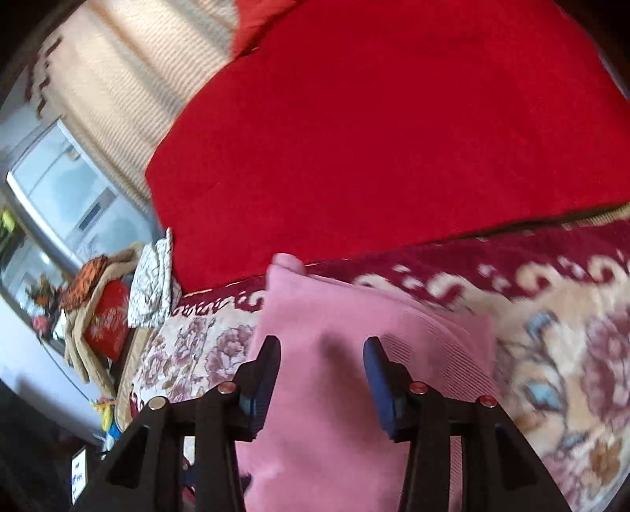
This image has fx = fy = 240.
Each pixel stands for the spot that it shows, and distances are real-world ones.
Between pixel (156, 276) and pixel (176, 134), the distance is 484 mm.
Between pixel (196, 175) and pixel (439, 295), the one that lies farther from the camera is pixel (196, 175).
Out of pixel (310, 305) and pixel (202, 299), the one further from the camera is pixel (202, 299).
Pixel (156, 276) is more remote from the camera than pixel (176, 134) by 165 mm.
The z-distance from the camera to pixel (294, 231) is 432 mm.
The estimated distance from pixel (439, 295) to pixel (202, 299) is 585 mm.
